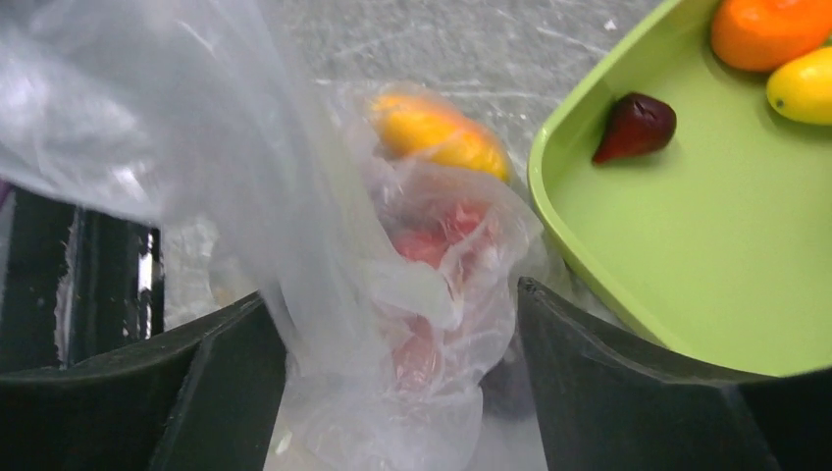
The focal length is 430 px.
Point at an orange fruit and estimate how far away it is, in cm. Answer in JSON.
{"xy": [766, 31], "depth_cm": 33.3}
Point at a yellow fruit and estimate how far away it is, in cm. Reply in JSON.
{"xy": [799, 88], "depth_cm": 32.6}
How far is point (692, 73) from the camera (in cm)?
37.9
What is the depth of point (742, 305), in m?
0.31
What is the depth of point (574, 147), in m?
0.34
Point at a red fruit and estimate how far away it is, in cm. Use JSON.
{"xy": [640, 131], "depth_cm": 31.9}
